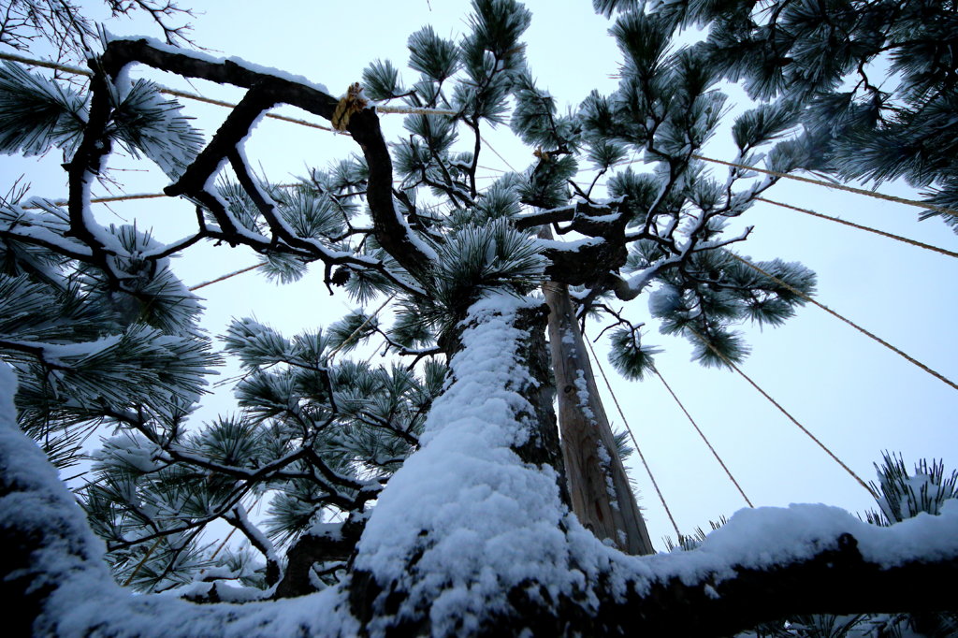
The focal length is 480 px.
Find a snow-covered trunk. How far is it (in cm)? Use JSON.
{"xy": [474, 495], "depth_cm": 170.5}
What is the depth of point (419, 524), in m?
1.649
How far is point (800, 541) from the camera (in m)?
1.752
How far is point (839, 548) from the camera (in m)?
1.712
